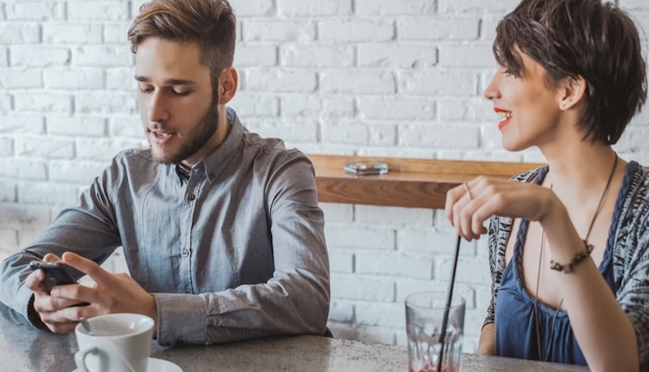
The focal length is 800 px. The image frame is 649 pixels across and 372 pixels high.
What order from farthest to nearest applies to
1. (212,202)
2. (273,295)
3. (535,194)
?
(212,202)
(273,295)
(535,194)

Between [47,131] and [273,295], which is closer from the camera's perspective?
[273,295]

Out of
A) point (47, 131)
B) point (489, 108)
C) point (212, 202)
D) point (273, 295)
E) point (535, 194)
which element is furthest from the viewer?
point (47, 131)

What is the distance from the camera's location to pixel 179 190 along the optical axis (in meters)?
1.53

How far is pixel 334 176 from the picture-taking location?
208 centimetres

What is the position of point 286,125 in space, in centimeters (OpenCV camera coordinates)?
(-11, -17, 224)

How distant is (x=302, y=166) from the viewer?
4.92ft

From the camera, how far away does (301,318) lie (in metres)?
1.23

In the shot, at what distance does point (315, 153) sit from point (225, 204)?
77 centimetres

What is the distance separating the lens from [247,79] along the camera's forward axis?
88.4 inches

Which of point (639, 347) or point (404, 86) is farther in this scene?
point (404, 86)

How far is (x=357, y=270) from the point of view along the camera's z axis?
224 cm

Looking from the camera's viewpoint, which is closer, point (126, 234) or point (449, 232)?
point (126, 234)

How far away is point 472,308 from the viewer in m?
2.17

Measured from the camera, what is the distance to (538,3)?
1.34 metres

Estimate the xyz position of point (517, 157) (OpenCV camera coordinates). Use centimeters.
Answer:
(51, -7, 209)

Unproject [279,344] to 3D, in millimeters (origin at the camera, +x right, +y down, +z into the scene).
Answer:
(-67, 233, 1175)

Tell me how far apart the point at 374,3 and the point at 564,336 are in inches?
44.9

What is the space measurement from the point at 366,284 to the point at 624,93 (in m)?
1.07

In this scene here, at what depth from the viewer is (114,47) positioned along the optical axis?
2.35 meters

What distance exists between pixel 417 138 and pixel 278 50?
46 cm

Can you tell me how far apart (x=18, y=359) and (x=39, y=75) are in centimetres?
151

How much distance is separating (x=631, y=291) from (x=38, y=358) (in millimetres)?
855
